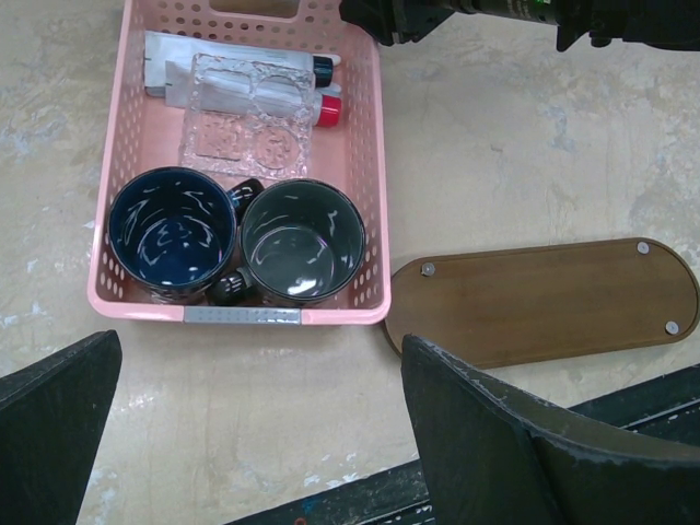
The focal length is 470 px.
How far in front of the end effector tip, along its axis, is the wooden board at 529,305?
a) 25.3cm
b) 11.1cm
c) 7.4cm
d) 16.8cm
d) 16.8cm
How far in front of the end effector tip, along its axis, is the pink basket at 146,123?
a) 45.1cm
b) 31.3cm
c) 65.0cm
b) 31.3cm
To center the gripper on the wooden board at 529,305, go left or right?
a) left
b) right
b) right
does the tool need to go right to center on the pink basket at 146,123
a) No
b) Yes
a) No
